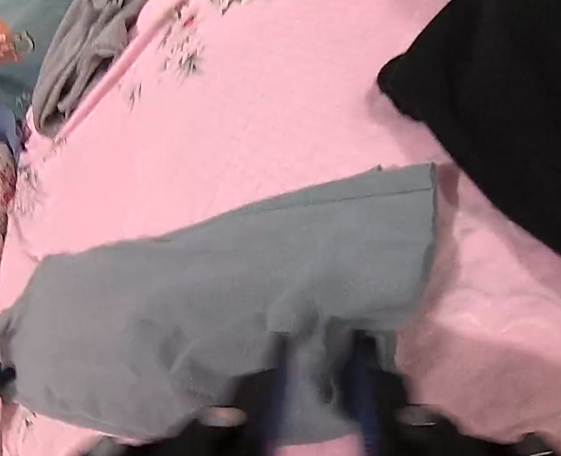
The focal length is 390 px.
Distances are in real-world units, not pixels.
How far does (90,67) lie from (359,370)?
0.523 meters

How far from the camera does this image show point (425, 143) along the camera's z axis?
6.19 inches

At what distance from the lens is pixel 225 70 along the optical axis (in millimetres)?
292

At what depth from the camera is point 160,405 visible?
19.5cm

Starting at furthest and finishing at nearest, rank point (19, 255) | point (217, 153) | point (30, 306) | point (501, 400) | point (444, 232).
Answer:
1. point (19, 255)
2. point (30, 306)
3. point (217, 153)
4. point (444, 232)
5. point (501, 400)

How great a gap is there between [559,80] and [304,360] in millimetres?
135

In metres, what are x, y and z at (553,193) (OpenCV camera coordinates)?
(0.084, -0.012, 0.097)

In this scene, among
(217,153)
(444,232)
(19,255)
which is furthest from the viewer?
(19,255)

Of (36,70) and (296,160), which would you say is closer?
(296,160)

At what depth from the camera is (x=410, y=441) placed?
0.212 ft

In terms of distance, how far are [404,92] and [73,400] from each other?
1.044ft

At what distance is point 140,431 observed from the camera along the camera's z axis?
0.198 m

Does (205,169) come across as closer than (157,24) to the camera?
Yes

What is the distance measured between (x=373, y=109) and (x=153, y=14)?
15.89 inches

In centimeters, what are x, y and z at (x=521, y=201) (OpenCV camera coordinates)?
(8.0, -1.0, 10.9)

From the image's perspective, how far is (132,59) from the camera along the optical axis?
44.4 centimetres

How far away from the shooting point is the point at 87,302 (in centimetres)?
28.8

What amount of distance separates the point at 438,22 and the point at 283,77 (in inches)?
4.60

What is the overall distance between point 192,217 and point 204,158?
45 mm

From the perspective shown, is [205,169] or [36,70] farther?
[36,70]

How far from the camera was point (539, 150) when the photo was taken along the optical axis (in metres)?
0.099

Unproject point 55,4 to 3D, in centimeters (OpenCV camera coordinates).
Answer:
(-44.1, -42.8, 55.1)

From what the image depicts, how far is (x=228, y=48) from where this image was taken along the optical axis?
303 mm
